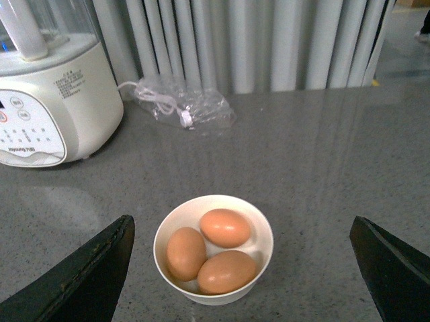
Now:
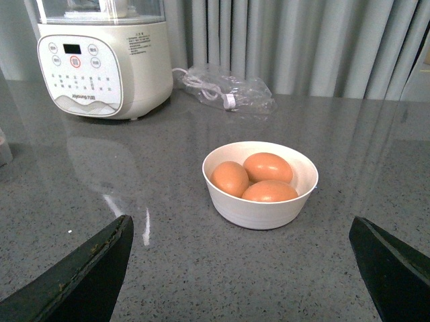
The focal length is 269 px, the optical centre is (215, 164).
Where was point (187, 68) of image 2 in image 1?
[137, 80]
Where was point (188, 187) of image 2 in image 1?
[147, 252]
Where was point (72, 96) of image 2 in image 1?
[8, 149]
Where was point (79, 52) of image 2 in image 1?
[2, 106]
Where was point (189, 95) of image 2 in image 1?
[144, 110]
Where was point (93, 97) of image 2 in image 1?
[33, 149]
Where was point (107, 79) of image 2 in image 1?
[43, 130]
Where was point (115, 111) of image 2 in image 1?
[61, 159]
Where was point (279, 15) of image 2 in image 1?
[226, 9]
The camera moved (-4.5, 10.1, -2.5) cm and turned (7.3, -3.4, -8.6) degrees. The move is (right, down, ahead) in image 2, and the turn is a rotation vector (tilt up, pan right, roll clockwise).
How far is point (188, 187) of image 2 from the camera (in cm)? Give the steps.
In image 1: (147, 252)
Lens distortion: small
Without the rotation = (147, 252) rotated by (-7.3, 3.4, 8.6) degrees = (145, 279)
Parallax in y = 279 - 187 = 92 px
Pixels from centre = 279 - 164 = 115 px
Depth = (focal length * move down - pixels from centre * move ahead) / parallax = (269 * 10.1 - 115 * (-2.5)) / 92 = (2716.9 - (-287.5)) / 92 = 3004.4 / 92 = 32.7 cm
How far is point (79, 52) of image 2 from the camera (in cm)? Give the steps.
In image 1: (2, 106)
Lens distortion: small
Without the rotation = (2, 106) rotated by (-7.3, 3.4, 8.6) degrees = (39, 115)
Parallax in y = 115 - 52 = 63 px
Pixels from centre = 115 - 164 = -49 px
Depth = (focal length * move down - pixels from centre * move ahead) / parallax = (269 * 10.1 - (-49) * (-2.5)) / 63 = (2716.9 - 122.5) / 63 = 2594.4 / 63 = 41.2 cm
